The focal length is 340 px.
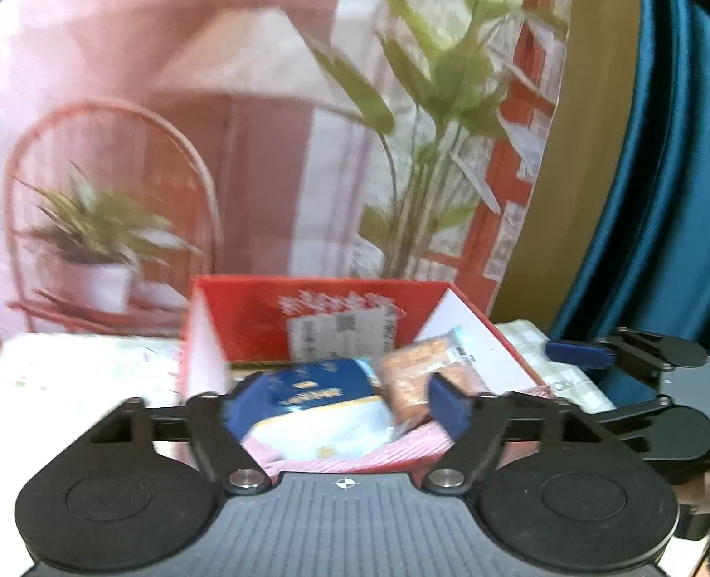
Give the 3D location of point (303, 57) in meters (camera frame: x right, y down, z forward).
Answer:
(-0.061, -0.285, 0.346)

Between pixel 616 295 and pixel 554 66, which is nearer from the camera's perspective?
pixel 554 66

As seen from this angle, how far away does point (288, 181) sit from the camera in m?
0.436

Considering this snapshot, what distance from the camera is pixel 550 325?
744mm

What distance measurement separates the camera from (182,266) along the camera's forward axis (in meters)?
0.467

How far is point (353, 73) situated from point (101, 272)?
1.563 ft

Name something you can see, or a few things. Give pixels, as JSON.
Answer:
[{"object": "teal curtain", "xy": [647, 172]}]

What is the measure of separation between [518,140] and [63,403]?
27.96 inches

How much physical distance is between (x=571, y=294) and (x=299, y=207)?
0.642 metres

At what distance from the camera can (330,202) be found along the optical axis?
46.5 centimetres

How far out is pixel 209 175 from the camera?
40.5 centimetres

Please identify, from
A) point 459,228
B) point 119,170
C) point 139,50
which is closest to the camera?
point 139,50

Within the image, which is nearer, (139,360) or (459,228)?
(139,360)

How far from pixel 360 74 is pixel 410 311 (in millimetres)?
307

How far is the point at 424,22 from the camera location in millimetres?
341

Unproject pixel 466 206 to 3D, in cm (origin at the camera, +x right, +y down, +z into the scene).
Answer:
(17.5, -12.8, 50.3)

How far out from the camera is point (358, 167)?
1.458 ft

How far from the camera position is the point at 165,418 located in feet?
0.260
